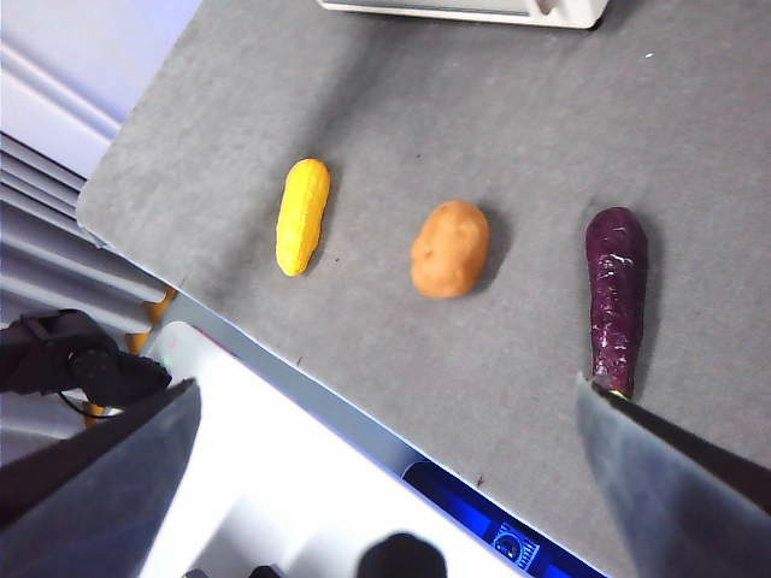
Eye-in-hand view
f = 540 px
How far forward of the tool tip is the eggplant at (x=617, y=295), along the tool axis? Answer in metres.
The remaining forward travel before the fingers are even with the eggplant at (x=617, y=295) is 0.250 m.

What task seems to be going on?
A gripper seems to be picking up vegetables from a grey surface.

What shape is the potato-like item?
It is a lumpy oval.

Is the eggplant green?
No, it's purple.

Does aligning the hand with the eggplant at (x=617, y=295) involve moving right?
yes

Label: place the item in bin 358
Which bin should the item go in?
Bin 358

